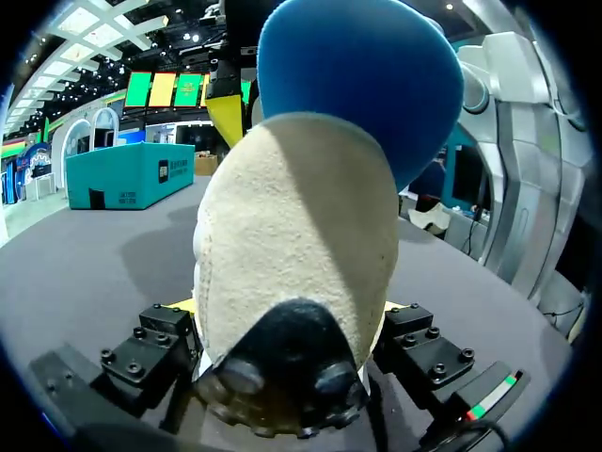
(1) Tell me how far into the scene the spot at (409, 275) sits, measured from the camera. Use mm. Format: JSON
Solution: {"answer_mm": 202}
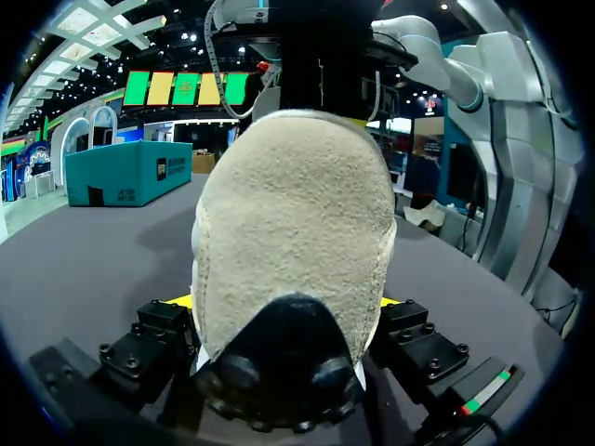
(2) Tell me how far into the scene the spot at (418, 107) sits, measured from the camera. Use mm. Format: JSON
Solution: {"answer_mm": 2975}
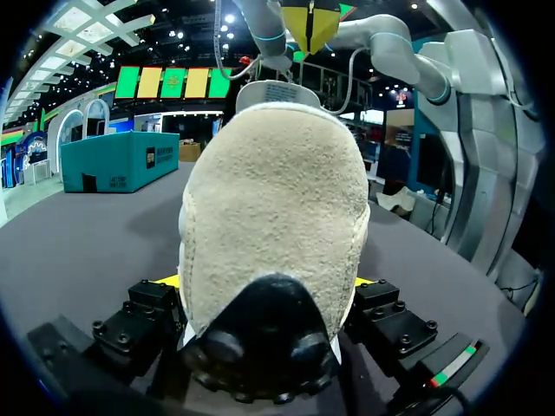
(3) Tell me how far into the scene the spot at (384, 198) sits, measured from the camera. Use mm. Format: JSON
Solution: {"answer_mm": 1994}
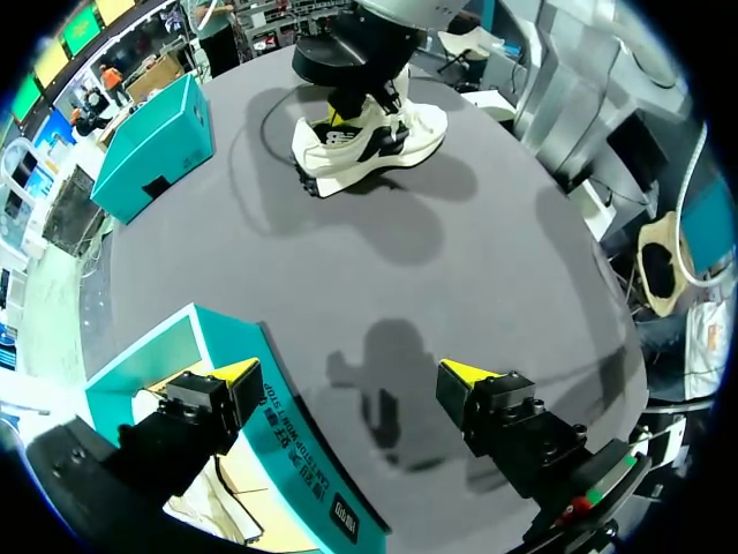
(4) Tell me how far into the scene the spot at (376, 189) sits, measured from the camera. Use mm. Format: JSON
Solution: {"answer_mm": 364}
